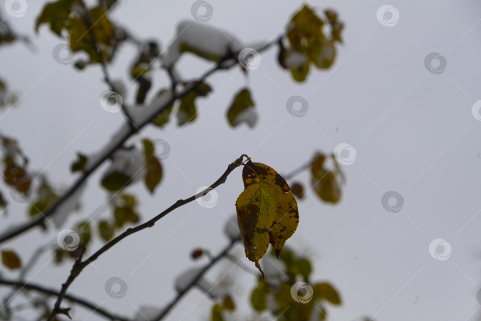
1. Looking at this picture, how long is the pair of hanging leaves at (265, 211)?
approx. 0.075 m
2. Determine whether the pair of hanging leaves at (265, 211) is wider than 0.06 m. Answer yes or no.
no
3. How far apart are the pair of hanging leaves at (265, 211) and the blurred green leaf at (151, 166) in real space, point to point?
approx. 0.326 m
